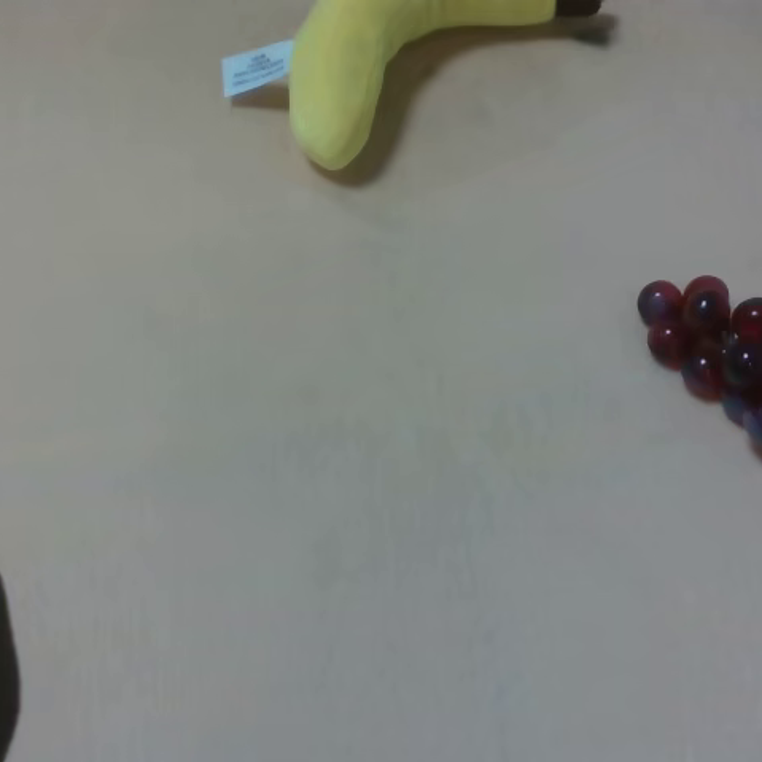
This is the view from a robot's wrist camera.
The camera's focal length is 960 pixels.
finger alignment to the small white tag at (x=256, y=69): Left by 0.056 m; up by 0.033 m
the small white tag at (x=256, y=69) depth along approach from the fingertips: 0.400 m
